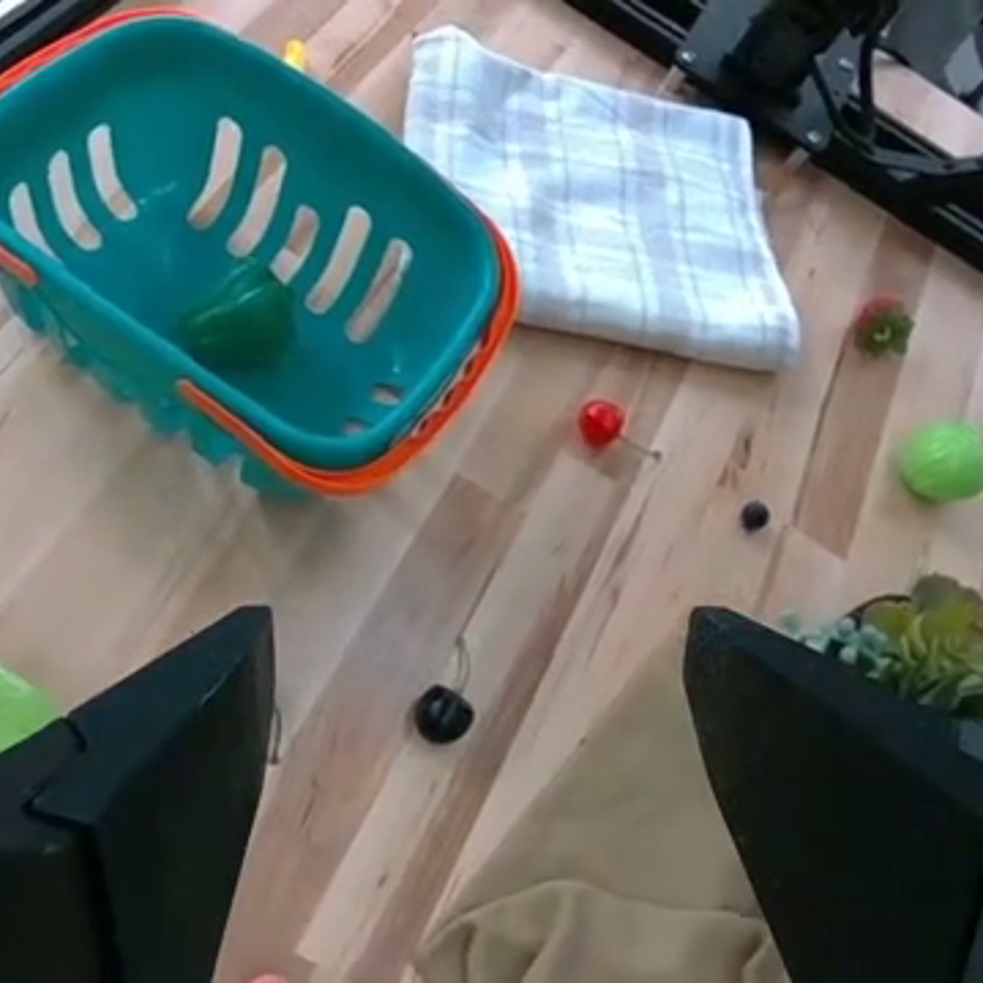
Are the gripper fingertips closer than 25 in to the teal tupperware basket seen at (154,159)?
Yep
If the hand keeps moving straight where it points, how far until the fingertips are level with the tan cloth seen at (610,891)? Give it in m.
0.213 m
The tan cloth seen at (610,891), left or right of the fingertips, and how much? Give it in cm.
Right by 7.5 cm
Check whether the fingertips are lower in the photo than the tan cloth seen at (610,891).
Nope
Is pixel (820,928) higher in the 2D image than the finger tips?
Nope
